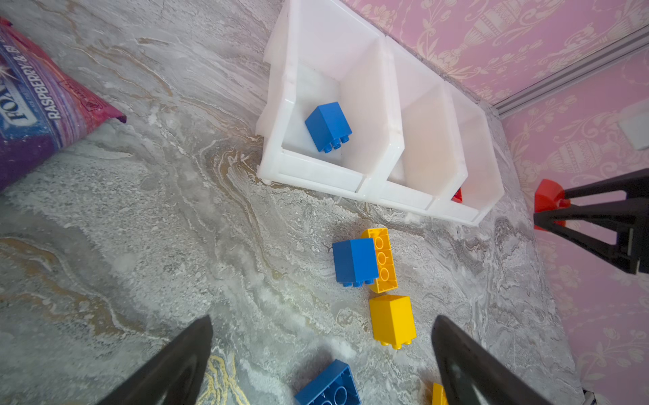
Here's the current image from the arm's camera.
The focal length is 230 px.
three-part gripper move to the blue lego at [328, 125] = right: 7 millimeters, up: 44 millimeters, forward: 189 millimeters
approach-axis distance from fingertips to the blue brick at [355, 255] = 114 millimeters
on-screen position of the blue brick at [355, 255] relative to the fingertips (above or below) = above
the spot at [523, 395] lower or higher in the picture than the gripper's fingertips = lower
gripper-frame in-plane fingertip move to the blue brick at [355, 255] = right: 33 millimeters, down: 59 millimeters
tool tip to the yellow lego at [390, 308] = 162 millimeters
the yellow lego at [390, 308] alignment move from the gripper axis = right: 70 millimeters, down: 109 millimeters
